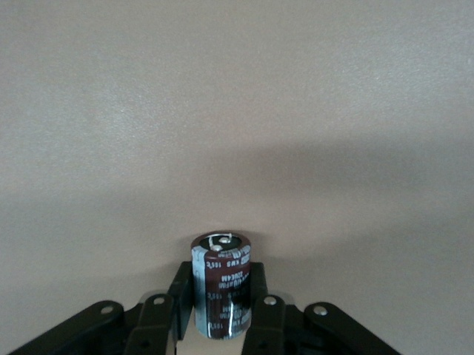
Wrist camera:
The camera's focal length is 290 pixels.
Measured across, the electrolytic capacitor comes to 2.7 centimetres.
In real life, the electrolytic capacitor is about 5.3 centimetres long.
The range from the camera to the electrolytic capacitor is 13.5 centimetres.
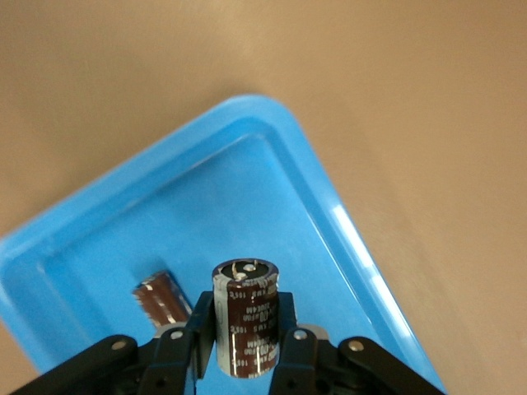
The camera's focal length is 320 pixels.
Measured across, the brown capacitor comes to 2.7 centimetres.
In real life, the brown capacitor is about 5.1 centimetres long.
The range from the camera to the brown capacitor is 13.1 centimetres.
